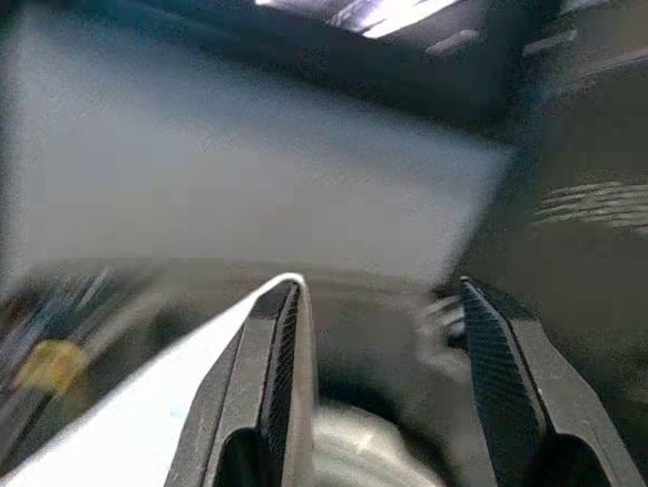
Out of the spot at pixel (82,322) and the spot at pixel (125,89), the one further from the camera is the spot at pixel (125,89).
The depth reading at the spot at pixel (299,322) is 4 inches.
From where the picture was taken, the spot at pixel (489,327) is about 4 inches away.
